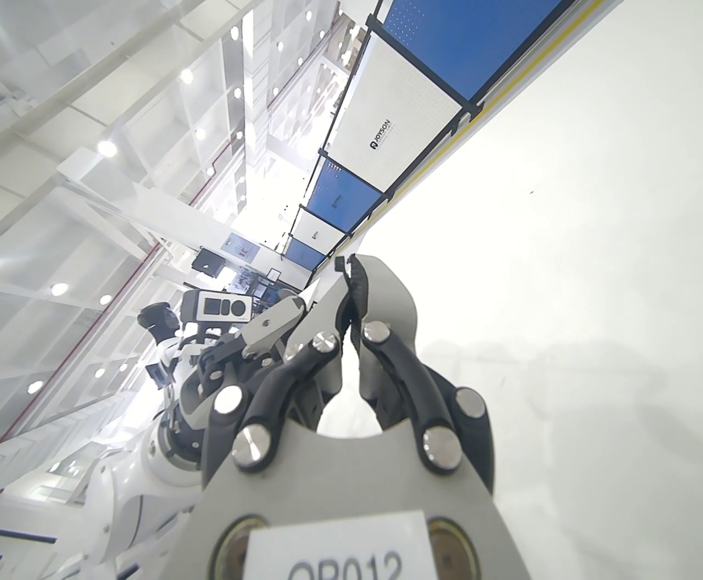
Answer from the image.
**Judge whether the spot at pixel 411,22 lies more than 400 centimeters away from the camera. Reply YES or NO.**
NO

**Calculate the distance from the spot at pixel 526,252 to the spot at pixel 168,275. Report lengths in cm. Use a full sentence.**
The distance from the spot at pixel 526,252 to the spot at pixel 168,275 is 688.1 centimeters.

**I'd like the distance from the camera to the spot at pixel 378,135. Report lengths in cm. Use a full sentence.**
The estimated depth of the spot at pixel 378,135 from the camera is 259.4 centimeters.

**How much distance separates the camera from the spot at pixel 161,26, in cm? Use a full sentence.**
The distance between the lens and the spot at pixel 161,26 is 390.1 centimeters.

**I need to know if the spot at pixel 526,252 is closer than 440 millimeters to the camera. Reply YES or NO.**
YES

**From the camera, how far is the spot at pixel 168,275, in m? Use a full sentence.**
The spot at pixel 168,275 sits 5.530 meters from the camera.

